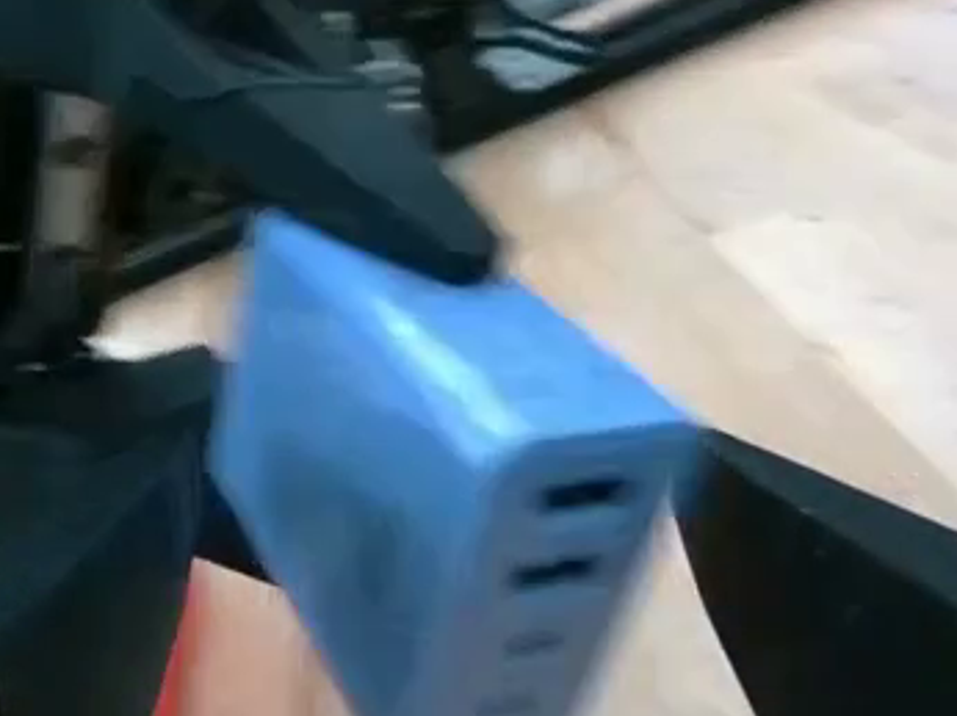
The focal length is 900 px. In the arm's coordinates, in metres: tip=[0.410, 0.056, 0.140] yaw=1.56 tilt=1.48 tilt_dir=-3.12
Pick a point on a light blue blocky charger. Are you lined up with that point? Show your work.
Light blue blocky charger: pixel (443, 534)
Spot straight below the gripper: (433, 464)
Gap right in the picture ≈ 0.003 m
Gap up in the picture ≈ -0.025 m
Picture right, in the arm's axes = (cos(yaw), sin(yaw)) = (cos(1.56), sin(1.56)) = (0.011, 1.000)
Picture up, in the arm's axes = (-sin(yaw), cos(yaw)) = (-1.000, 0.011)
Move = gap right × picture right + gap up × picture up = 0.003 × (0.011, 1.000) + (-0.025) × (-1.000, 0.011) = (0.025, 0.003) m
New position = tip + move = (0.410, 0.056) + (0.025, 0.003) = (0.435, 0.059) m
Length of the move = √(0.025² + 0.003²) = 0.025 m
Lined up (within 0.02 m)? 0.025 ≥ 0.02, so no
